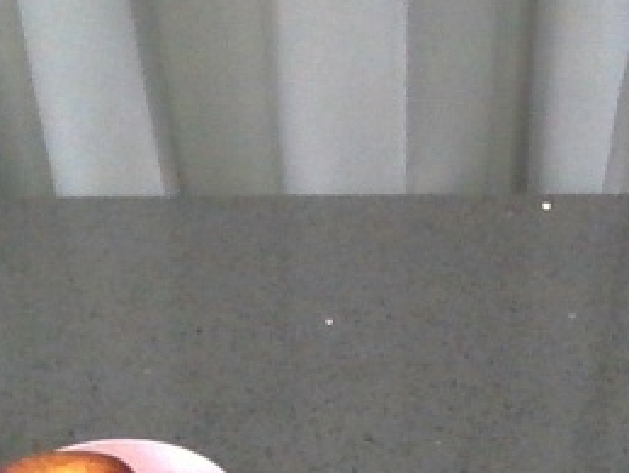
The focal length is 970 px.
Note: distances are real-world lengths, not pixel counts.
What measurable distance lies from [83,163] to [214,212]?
11.0 cm

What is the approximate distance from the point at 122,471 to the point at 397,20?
16.43 inches

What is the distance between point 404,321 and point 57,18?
33.0 cm

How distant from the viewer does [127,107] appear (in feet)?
2.396

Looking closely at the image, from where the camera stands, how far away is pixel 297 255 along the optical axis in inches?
26.45

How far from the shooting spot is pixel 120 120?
737 mm

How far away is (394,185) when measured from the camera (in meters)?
0.743

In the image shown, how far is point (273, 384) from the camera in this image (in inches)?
20.92

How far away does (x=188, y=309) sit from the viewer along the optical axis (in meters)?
0.609

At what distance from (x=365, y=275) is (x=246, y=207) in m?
0.145

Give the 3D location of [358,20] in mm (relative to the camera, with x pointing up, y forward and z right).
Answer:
(148, 684, 31)

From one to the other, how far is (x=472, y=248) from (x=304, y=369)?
0.187 meters

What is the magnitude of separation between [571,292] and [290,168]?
24.8 cm

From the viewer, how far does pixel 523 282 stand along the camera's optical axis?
626 mm

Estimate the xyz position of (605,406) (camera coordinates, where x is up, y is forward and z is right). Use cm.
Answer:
(-9.0, 50.2, 15.5)

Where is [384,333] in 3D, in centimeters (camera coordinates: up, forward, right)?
(-5.9, 57.5, 4.2)

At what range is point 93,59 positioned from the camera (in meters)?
0.713

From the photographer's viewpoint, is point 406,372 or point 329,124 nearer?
point 406,372

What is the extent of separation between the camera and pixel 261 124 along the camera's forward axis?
0.751 meters
